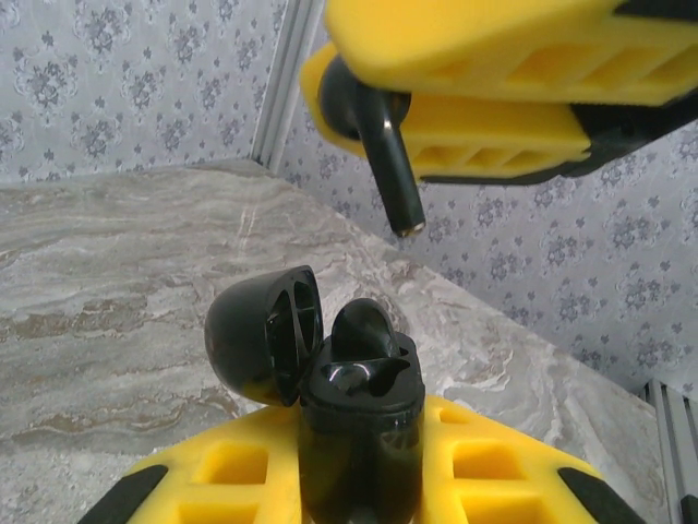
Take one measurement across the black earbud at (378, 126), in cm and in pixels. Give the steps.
Actual size ≈ 2.6 cm
Edge pixels: (337, 57), (418, 191)
Size in pixels = sqrt((418 - 337)^2 + (191 - 57)^2) = 157 px
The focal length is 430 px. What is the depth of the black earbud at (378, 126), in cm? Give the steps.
Depth = focal length * actual size / size in pixels = 430 * 2.6 / 157 = 7.1 cm
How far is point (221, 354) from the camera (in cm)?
6.6
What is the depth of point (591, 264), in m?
0.598
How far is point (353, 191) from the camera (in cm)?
76.2
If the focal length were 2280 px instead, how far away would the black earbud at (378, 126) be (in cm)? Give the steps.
Depth = focal length * actual size / size in pixels = 2280 * 2.6 / 157 = 37.8 cm
